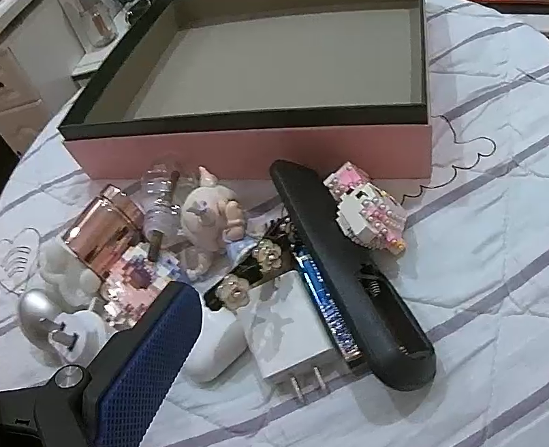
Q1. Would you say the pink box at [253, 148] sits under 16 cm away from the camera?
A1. no

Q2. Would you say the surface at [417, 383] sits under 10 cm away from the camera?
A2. no

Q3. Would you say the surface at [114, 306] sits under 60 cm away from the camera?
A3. yes

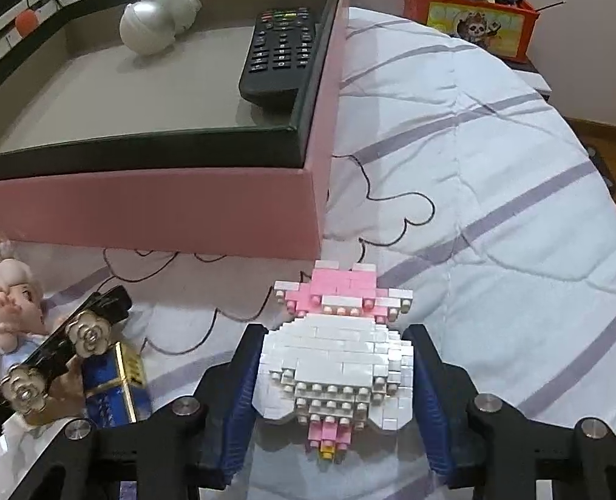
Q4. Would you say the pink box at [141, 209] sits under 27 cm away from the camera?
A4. yes

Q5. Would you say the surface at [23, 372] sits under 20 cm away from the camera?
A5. yes

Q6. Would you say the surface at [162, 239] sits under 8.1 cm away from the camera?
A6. no

